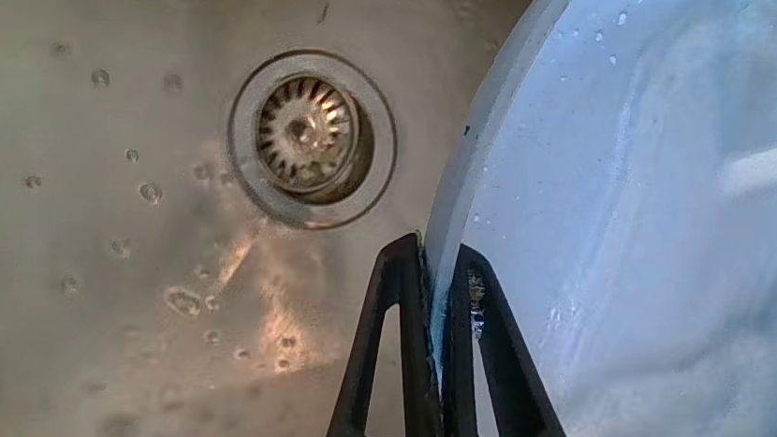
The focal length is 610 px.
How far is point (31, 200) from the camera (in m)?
0.317
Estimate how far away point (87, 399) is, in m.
0.350
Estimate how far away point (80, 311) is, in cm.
33.7
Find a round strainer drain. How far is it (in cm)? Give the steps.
Pixel: (312, 121)
Edge pixels: (312, 51), (312, 227)
Size in pixels = 227 - 51 = 176 px
Physical size ≈ 10.9 cm
Distance = focal length * physical size / size in pixels = 610 * 10.9 / 176 = 37.8 cm
